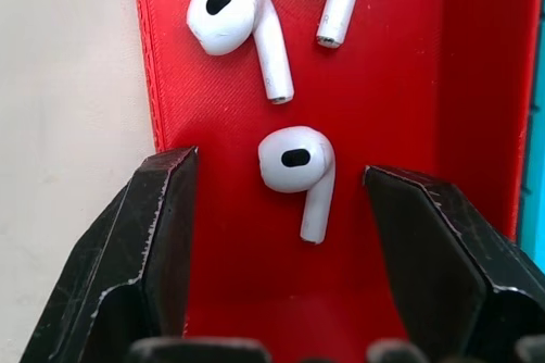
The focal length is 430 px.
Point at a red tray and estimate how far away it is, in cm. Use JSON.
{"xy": [425, 88], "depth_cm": 10.5}
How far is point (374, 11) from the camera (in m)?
0.100
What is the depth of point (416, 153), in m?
0.108
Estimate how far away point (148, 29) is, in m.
0.100
